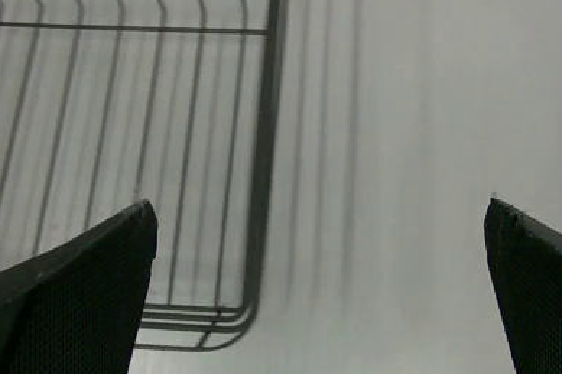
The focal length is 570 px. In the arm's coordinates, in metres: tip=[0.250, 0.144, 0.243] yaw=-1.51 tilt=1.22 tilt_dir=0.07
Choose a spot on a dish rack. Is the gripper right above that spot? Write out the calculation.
Dish rack: pixel (103, 68)
Spot straight below the gripper: (333, 290)
Error right in the picture ≈ -0.168 m
Error up in the picture ≈ 0.159 m
Picture right, in the arm's axes = (cos(yaw), sin(yaw)) = (cos(-1.51), sin(-1.51)) = (0.061, -0.998)
Picture up, in the arm's axes = (-sin(yaw), cos(yaw)) = (0.998, 0.061)
Move = error right × picture right + error up × picture up = -0.168 × (0.061, -0.998) + 0.159 × (0.998, 0.061) = (0.148, 0.177) m
Target = tip + move = (0.250, 0.144) + (0.148, 0.177) = (0.398, 0.321) m
Length of the move = √(0.148² + 0.177²) = 0.231 m
Lined up (within 0.02 m)? 0.231 ≥ 0.02, so no
